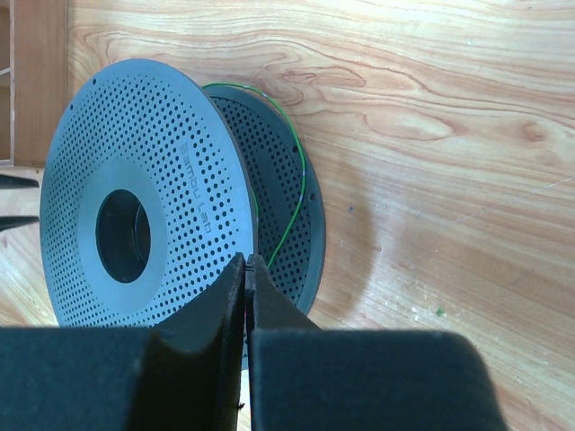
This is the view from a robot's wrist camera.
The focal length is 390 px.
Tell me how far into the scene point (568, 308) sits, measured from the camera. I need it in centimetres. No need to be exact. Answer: 16 cm, roughly.
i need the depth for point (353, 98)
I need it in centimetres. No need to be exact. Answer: I'd estimate 21 cm.
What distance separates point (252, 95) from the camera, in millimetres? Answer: Point (252, 95) sits about 236 mm away.
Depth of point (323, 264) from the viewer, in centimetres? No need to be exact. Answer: Depth: 22 cm.
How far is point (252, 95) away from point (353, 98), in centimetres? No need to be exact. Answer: Just about 6 cm.
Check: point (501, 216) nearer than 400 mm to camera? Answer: yep
